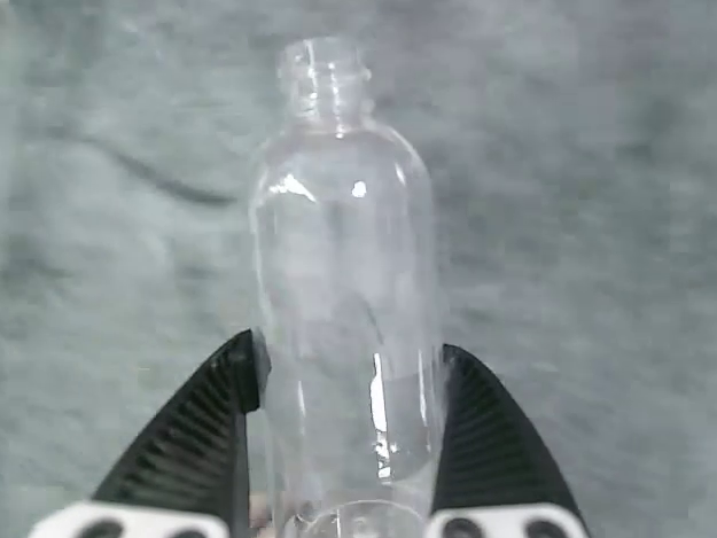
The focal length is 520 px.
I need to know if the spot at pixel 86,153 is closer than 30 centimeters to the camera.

Yep

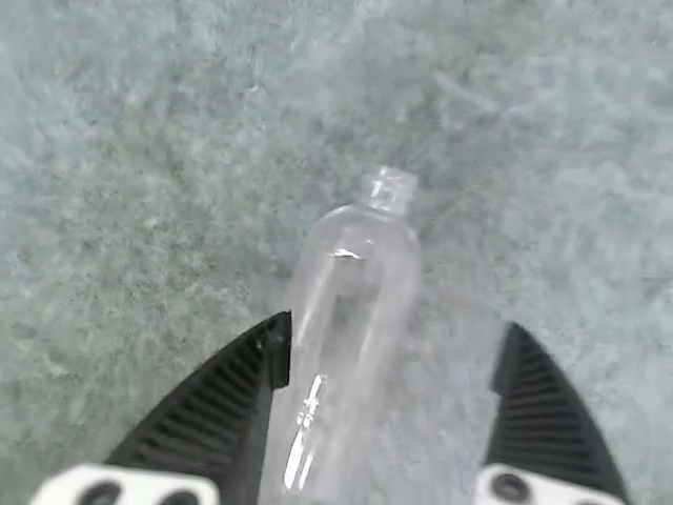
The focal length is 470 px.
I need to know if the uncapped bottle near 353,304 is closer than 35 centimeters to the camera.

Yep

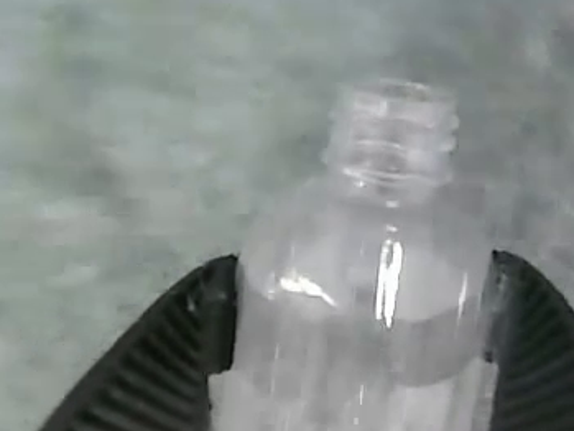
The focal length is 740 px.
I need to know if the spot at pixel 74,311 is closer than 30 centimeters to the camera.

Yep

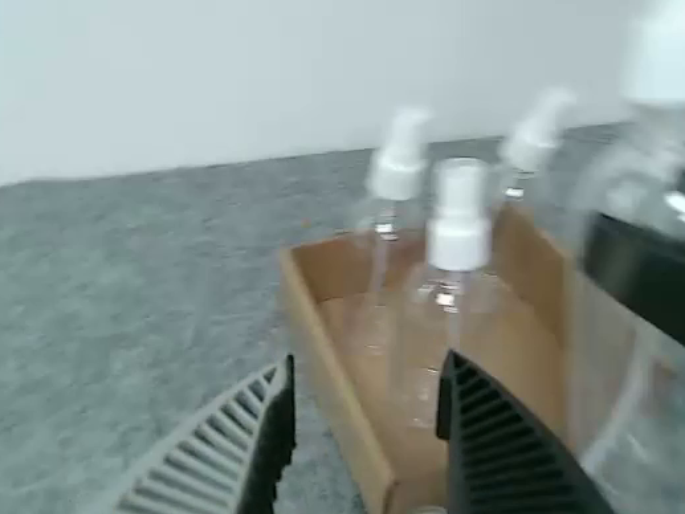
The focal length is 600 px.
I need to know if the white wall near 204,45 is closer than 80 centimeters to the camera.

Yep

